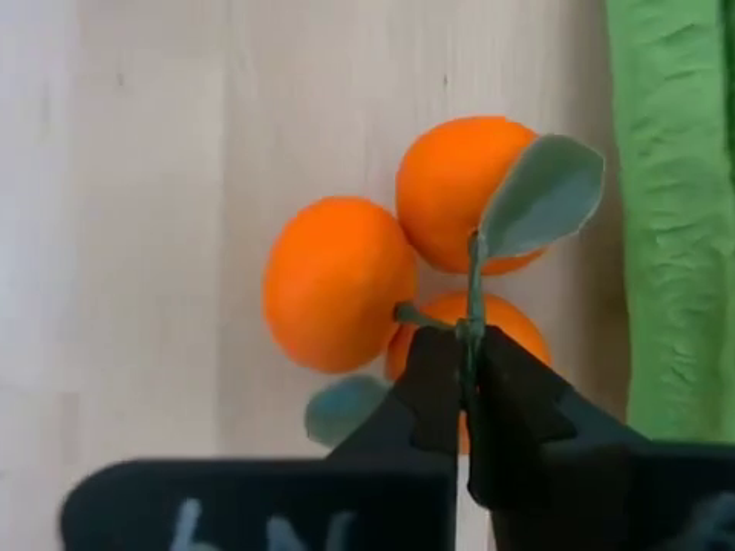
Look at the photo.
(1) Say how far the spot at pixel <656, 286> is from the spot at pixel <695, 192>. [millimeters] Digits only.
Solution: 24
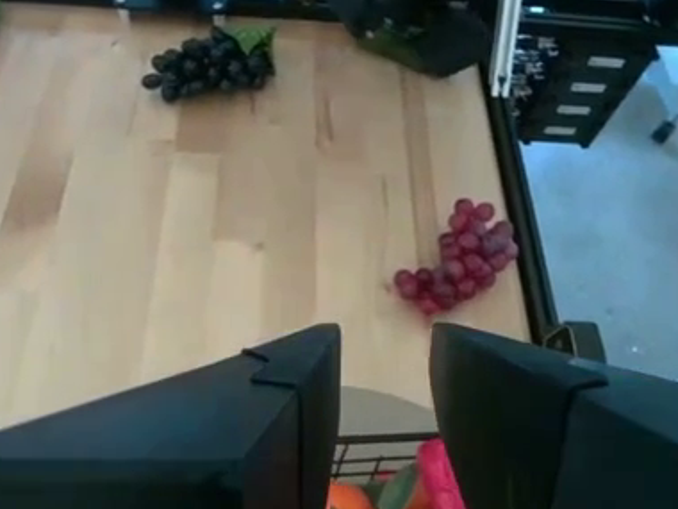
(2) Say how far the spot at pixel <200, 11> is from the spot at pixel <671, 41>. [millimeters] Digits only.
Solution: 624
